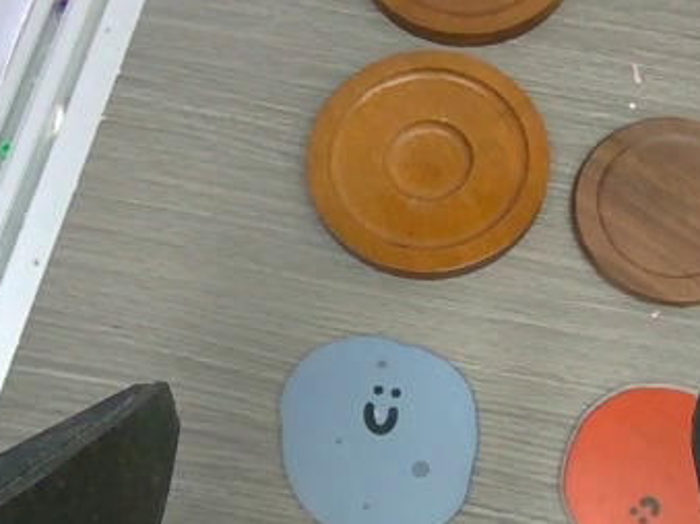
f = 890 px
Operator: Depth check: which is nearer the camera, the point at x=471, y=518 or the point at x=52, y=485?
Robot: The point at x=52, y=485 is closest.
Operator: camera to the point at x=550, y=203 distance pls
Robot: Close to 39.7cm.
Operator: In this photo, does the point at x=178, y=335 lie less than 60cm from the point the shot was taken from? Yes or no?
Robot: yes
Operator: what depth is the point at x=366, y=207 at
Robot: 39.8cm.
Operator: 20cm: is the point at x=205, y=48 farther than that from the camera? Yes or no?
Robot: yes
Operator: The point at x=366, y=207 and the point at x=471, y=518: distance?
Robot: I get 14.2cm.
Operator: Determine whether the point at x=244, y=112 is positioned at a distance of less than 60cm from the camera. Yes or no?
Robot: yes
